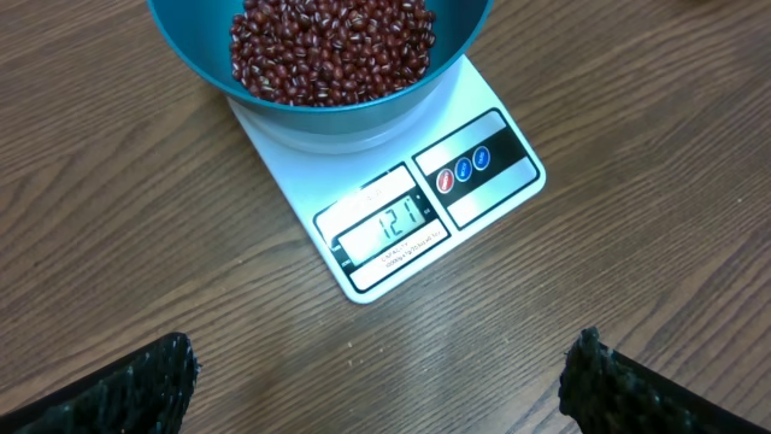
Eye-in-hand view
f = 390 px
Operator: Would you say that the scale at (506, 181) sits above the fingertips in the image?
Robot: yes
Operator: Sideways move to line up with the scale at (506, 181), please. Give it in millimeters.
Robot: right: 77 mm
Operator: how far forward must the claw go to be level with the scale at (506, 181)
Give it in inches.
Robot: 6.5 in
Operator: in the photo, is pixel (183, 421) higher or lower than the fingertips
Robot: lower
